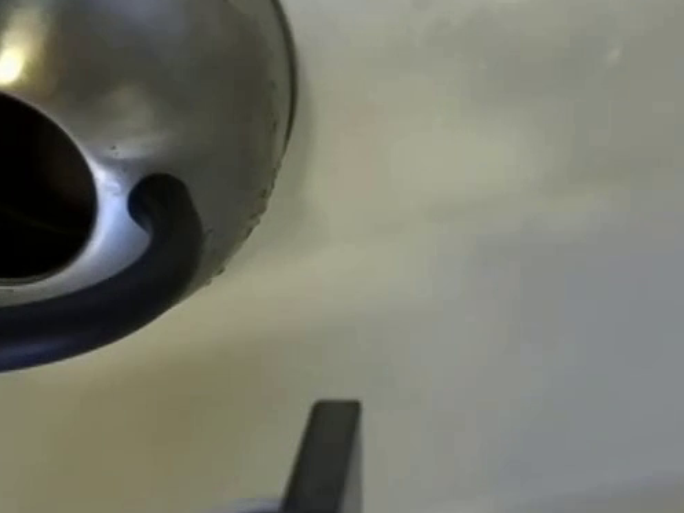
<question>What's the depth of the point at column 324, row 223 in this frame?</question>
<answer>roughly 50.3 centimetres</answer>
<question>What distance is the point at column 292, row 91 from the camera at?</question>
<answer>roughly 47.2 centimetres</answer>
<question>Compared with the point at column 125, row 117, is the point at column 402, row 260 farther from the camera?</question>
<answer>yes</answer>
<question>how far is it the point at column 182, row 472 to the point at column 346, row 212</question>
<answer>roughly 14.6 centimetres</answer>
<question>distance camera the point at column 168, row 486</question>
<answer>roughly 46.3 centimetres</answer>
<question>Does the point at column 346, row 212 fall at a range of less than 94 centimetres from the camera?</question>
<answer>yes</answer>
